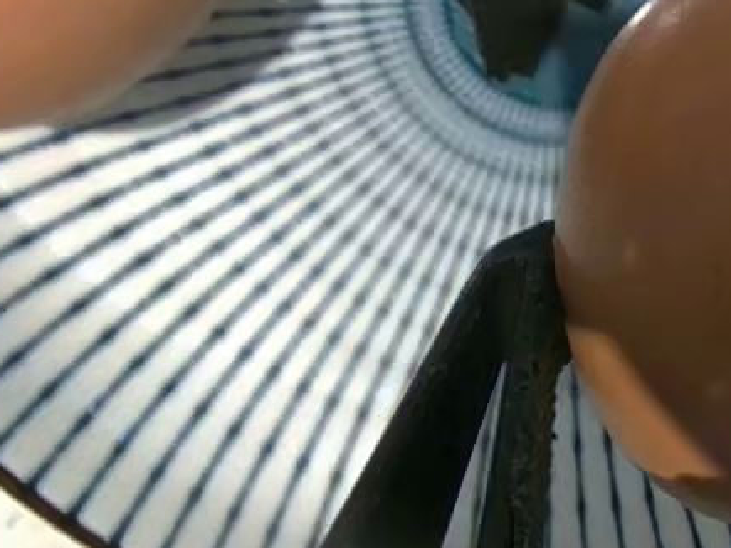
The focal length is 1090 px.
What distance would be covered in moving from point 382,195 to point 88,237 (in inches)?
1.51

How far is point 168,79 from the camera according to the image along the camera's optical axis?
6.10 inches

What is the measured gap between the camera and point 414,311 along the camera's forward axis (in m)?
0.163

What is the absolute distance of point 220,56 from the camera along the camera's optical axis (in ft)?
0.507

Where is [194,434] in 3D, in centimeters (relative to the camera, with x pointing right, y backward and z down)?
(-2.2, -16.1, 2.2)

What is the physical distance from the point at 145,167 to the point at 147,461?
1.56 inches

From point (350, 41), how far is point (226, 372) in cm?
4.9

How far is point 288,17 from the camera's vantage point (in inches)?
6.03

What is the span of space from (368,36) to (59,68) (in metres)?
0.047

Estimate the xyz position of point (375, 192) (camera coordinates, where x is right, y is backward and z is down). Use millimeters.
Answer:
(2, -159, -12)

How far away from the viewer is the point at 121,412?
159mm

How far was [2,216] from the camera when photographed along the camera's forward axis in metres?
0.155

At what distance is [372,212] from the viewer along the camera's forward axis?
160mm

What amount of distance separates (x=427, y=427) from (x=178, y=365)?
0.074 meters

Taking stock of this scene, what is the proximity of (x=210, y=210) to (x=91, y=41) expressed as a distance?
0.044 meters

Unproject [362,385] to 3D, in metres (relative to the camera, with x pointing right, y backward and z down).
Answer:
(0.000, -0.164, 0.016)

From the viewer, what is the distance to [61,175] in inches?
6.13

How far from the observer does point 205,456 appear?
161 mm
